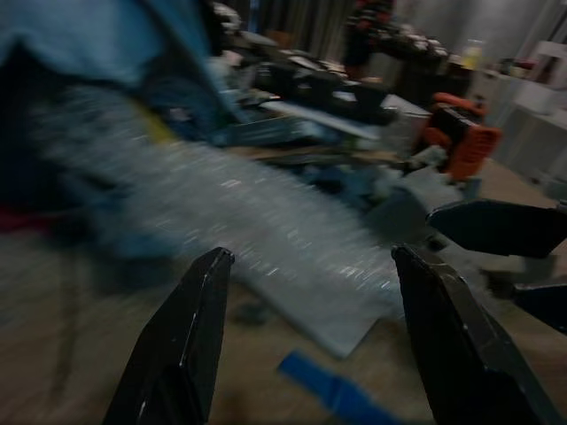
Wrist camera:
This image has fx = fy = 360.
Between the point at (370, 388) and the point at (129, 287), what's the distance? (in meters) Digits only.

0.129

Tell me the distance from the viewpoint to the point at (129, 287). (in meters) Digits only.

0.183

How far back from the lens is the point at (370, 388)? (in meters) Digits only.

0.173

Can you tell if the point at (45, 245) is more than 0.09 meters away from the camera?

Yes.

